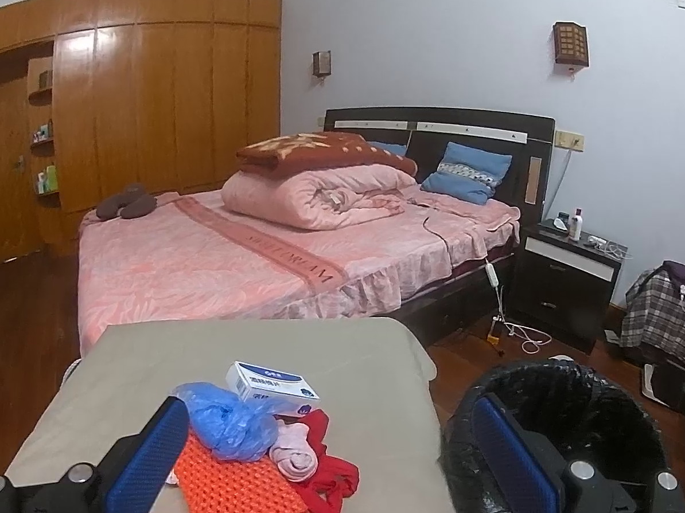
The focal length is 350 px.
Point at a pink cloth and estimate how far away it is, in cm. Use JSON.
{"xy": [341, 196], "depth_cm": 132.4}
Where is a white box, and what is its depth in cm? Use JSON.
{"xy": [252, 383], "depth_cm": 36.4}
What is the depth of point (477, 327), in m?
1.538
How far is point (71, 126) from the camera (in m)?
2.123
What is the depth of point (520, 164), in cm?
160.8
